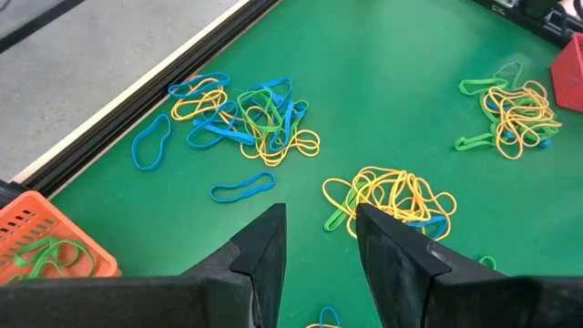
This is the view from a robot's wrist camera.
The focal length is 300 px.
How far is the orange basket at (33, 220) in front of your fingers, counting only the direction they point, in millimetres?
~145 millimetres
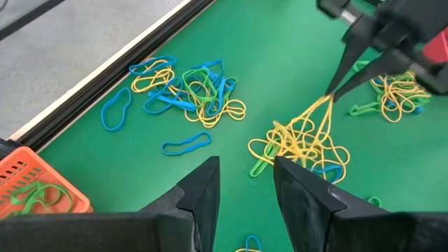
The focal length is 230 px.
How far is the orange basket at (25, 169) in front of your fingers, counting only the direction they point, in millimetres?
~145 millimetres
